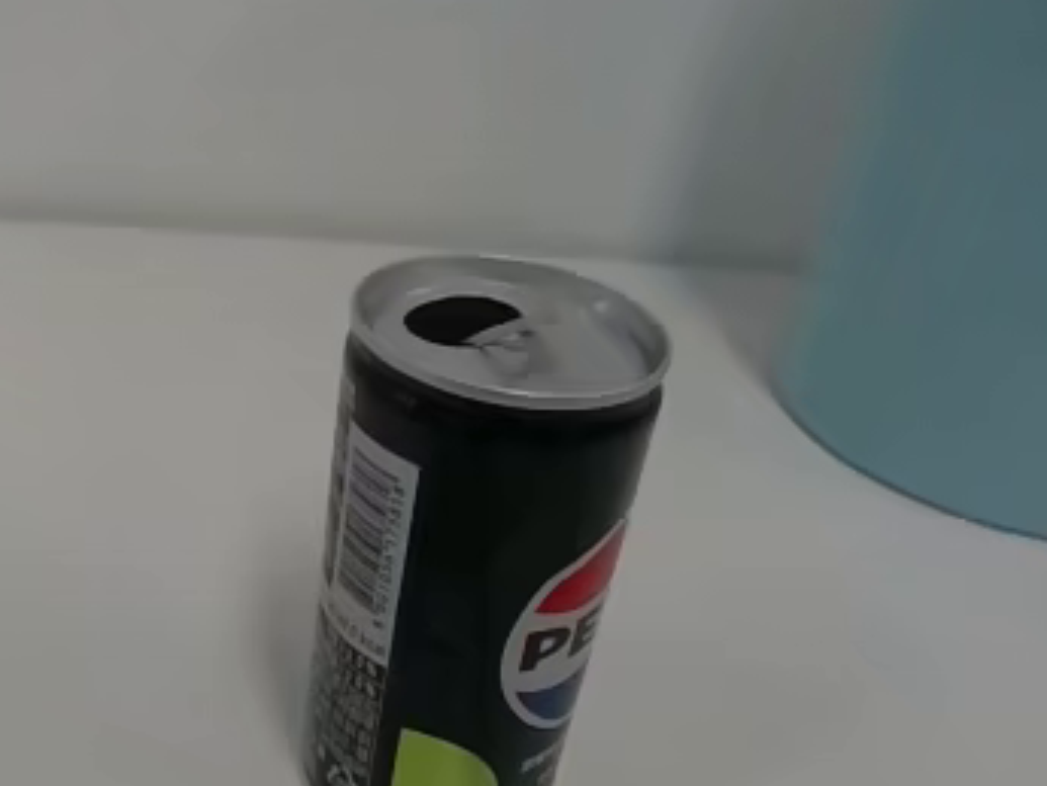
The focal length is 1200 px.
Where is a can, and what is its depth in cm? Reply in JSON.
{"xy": [487, 462], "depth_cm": 18.0}
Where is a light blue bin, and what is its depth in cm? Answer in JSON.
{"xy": [957, 308], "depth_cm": 33.4}
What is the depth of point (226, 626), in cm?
28.1
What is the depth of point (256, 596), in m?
0.29
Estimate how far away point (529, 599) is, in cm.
19.6
